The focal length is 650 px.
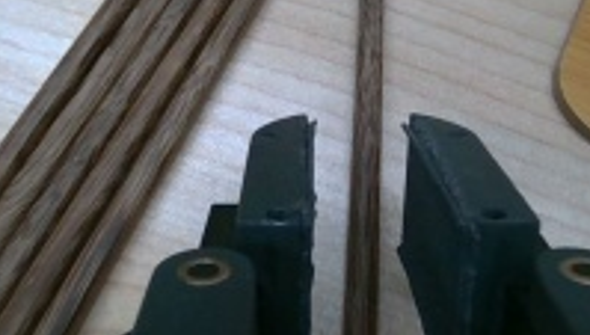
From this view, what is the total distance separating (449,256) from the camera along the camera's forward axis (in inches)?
3.10

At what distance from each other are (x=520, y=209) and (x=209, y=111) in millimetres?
72

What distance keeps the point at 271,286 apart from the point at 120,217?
53mm

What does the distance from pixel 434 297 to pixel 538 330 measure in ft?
0.06

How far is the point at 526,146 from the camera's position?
12.7 centimetres

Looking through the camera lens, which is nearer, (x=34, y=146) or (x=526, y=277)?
(x=526, y=277)

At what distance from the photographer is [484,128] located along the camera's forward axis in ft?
0.42

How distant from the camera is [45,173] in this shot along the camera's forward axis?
0.12 meters

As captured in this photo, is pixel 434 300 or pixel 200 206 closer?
pixel 434 300

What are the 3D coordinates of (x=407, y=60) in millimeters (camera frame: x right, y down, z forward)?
(24, -22, 133)

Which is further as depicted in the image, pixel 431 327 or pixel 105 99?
pixel 105 99

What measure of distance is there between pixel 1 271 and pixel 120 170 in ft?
0.09

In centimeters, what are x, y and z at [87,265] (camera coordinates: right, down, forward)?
(-3.7, 1.8, 11.7)

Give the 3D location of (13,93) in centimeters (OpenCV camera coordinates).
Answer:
(-5.8, -1.5, 13.2)

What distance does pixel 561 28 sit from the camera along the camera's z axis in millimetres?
135

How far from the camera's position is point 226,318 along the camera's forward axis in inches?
2.47

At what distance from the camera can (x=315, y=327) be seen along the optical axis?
0.12 meters

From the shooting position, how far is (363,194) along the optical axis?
124 mm

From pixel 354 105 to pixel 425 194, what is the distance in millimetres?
46

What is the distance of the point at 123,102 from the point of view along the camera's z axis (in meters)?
0.13
